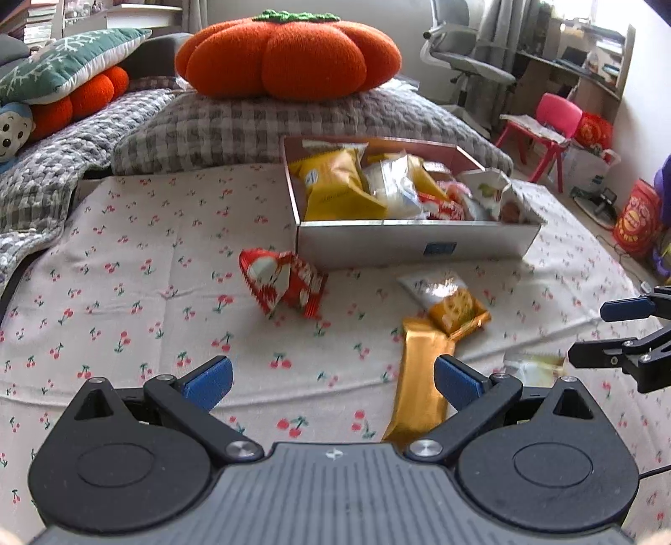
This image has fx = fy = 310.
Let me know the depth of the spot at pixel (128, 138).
0.332 meters
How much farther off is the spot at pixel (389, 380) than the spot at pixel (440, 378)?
0.073 meters
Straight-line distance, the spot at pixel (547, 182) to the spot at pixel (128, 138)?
1.841 meters
